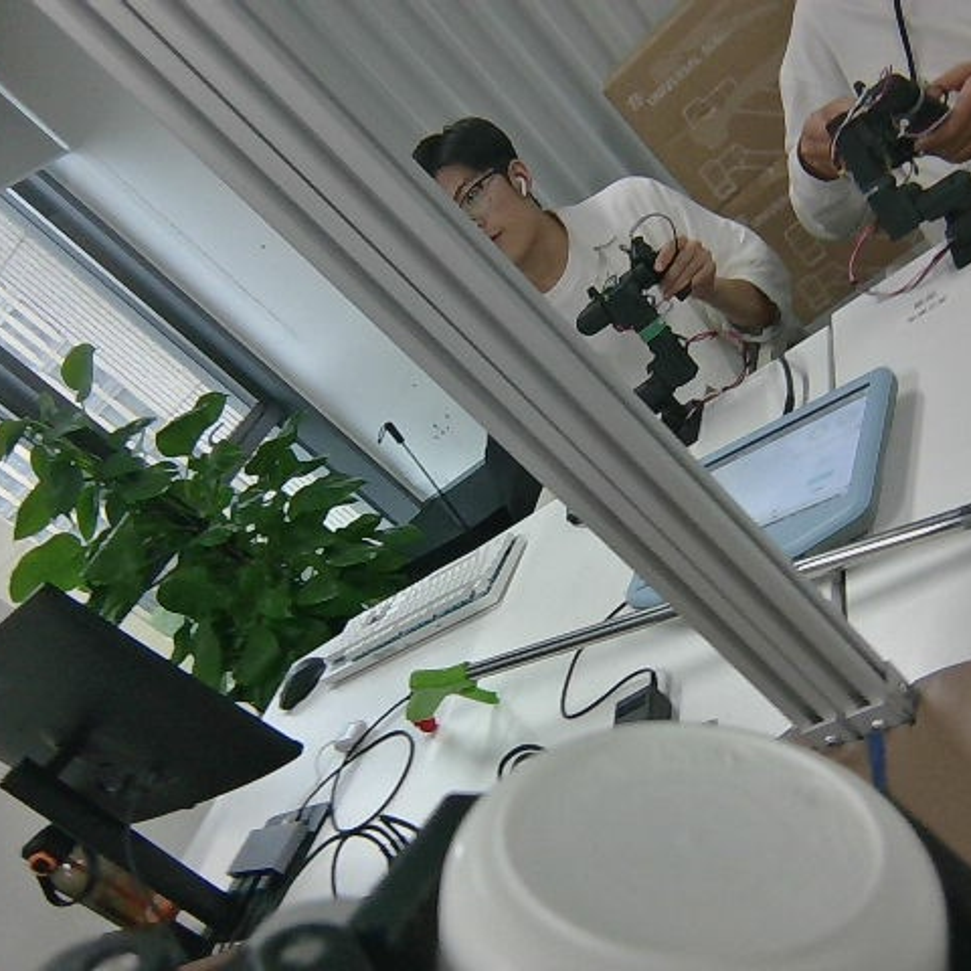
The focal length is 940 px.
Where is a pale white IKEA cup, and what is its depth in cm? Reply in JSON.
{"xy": [658, 844], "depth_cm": 11.7}
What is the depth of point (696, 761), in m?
0.133
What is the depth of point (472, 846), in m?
0.118
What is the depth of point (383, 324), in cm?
43.8
